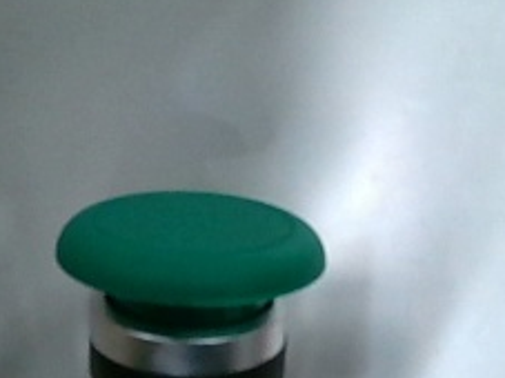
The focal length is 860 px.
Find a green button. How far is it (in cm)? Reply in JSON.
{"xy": [154, 250], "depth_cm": 12.3}
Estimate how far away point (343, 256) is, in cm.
21.0
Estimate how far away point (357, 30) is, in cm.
20.1
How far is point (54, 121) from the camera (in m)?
0.195
